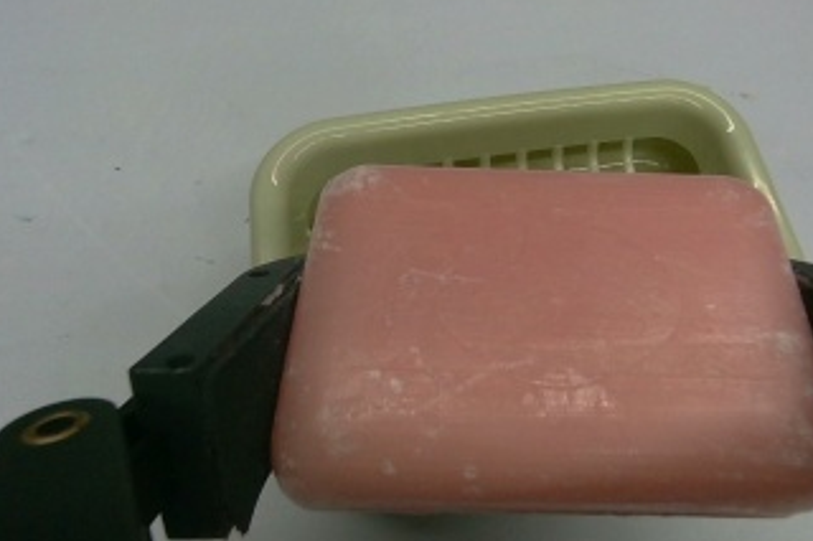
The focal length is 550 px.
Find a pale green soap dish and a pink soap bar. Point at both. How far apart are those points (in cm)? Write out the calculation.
Pale green soap dish: pixel (659, 125), depth: about 14.5 cm
Pink soap bar: pixel (555, 361), depth: about 7.1 cm
Gap in the image plane: about 6.0 cm
Depth gap = 14.5 - 7.1 = 7.4 cm
Straight-line distance = sqrt(gap in the image plane^2 + depth gap^2) = sqrt(6.0^2 + 7.4^2) = 9.5 cm
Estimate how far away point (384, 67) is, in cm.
17.9
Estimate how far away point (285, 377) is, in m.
0.072
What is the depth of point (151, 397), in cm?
6.1
